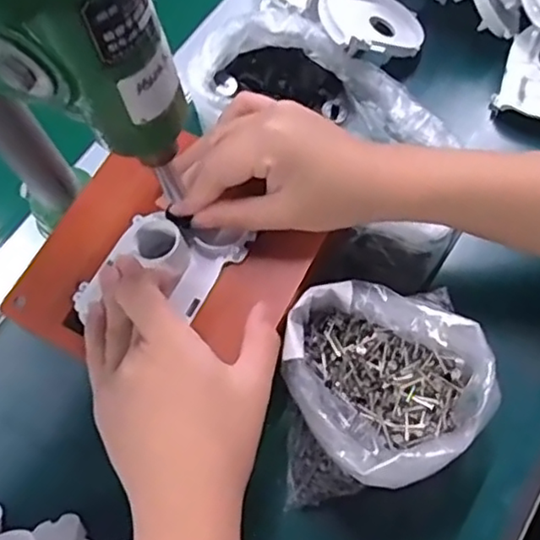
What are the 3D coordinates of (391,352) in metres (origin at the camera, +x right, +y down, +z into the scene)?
(0.069, 0.047, 0.357)

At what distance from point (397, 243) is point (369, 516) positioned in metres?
0.165

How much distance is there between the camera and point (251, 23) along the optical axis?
46.7 centimetres

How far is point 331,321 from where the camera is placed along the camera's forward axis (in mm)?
372

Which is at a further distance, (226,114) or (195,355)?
(226,114)

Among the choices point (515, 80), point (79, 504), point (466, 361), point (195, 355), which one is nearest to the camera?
point (195, 355)

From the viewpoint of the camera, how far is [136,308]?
0.979ft

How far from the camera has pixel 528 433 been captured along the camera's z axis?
0.370 m

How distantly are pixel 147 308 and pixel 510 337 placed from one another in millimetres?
229

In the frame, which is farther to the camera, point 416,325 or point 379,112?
point 379,112

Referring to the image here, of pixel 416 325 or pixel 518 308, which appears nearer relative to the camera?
pixel 416 325

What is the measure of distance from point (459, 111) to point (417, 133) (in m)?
0.044

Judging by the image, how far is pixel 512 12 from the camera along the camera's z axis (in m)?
0.474

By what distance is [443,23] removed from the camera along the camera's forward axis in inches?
19.72

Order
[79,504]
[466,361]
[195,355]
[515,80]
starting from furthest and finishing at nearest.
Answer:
1. [515,80]
2. [79,504]
3. [466,361]
4. [195,355]

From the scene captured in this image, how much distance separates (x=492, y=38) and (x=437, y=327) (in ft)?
0.864

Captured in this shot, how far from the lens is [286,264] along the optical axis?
0.359m

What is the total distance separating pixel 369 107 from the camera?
47.4 cm

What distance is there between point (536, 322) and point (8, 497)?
0.335m

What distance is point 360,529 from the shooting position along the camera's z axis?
0.364 meters

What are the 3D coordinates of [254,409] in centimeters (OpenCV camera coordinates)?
(-0.7, 6.5, 29.8)

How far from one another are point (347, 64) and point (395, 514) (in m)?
0.312

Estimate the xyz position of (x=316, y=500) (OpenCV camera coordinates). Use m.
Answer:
(0.026, 0.131, 0.362)
